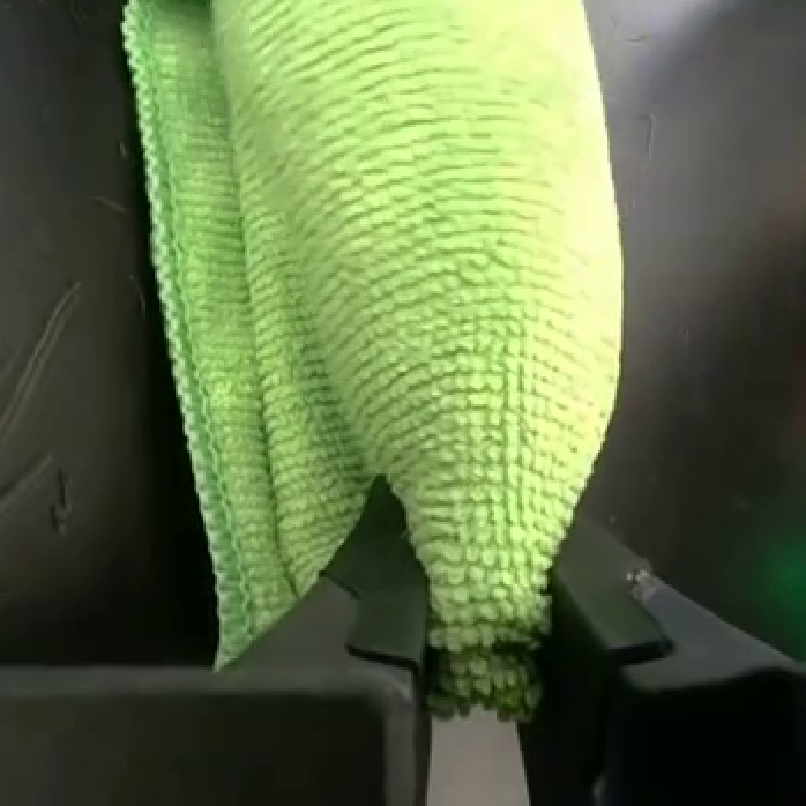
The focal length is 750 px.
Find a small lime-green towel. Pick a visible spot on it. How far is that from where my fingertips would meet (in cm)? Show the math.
Where the fingertips would meet: at (461, 528), depth ≈ 11.0 cm
Small lime-green towel: at (372, 125), depth ≈ 8.9 cm
Ahead = object depth - fingertip depth = 8.9 - 11.0 = -2.1 cm
Right of the fingertips ≈ -1.2 cm
Down from the fingertips ≈ -5.2 cm
Total distance = √(ahead² + right² + down²) = √((-2.1)² + (-1.2)² + (-5.2)²) = 5.7 cm
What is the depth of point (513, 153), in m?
0.089
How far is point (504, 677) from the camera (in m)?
0.078
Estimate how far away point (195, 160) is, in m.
0.110
